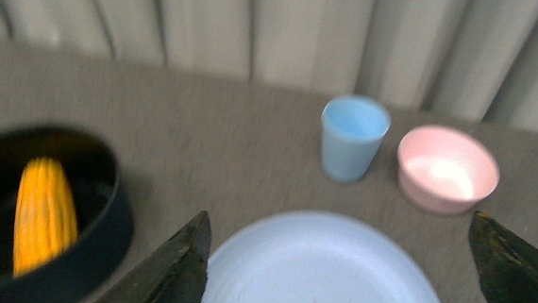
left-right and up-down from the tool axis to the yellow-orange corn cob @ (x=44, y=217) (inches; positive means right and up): -9.8, -6.6
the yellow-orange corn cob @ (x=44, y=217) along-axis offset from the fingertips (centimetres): 18.5
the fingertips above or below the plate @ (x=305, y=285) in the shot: above
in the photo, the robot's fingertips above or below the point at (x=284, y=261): above
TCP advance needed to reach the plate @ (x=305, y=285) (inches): 6.5
